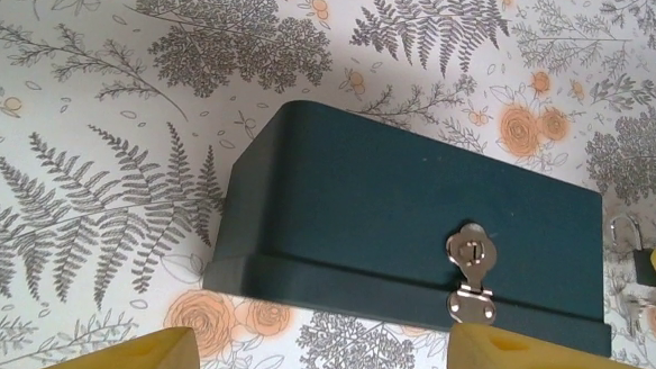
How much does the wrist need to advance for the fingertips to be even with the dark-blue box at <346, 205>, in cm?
7.2 centimetres.
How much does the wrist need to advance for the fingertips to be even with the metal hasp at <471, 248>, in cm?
7.7 centimetres.
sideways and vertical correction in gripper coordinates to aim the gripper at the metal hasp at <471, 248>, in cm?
Right by 6.0 centimetres, down by 2.7 centimetres.
